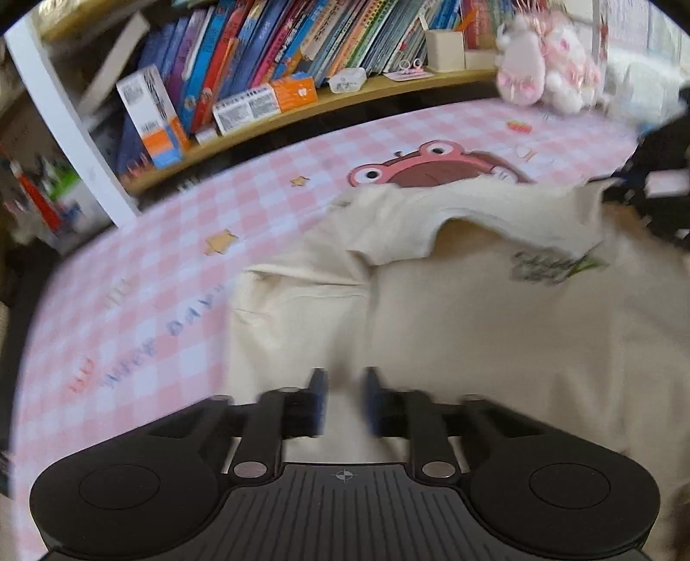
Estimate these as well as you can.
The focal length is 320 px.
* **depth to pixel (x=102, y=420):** 0.206 metres
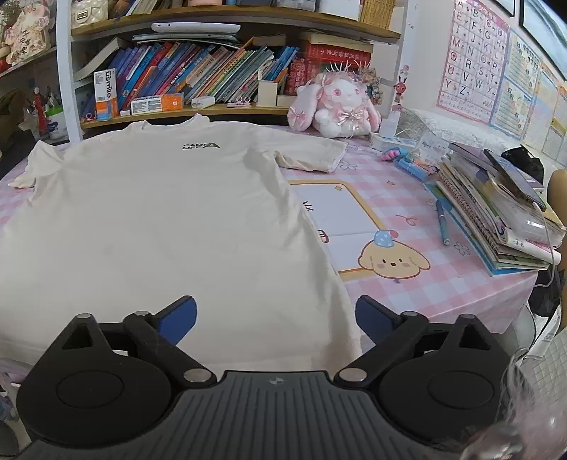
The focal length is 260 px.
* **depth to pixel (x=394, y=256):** 0.304 metres
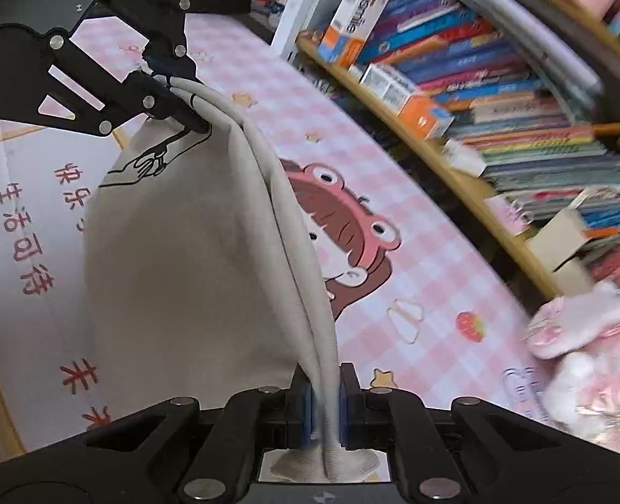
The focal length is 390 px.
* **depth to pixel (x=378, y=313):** 0.362 metres
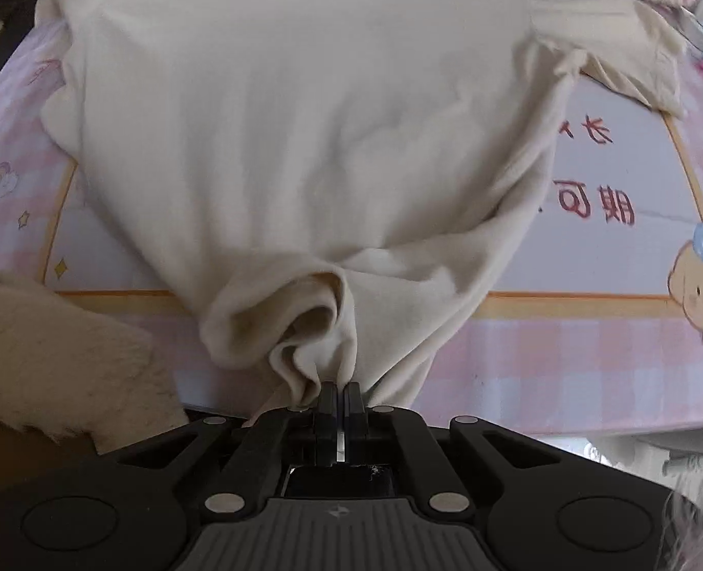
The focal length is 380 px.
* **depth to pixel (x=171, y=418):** 0.139 metres
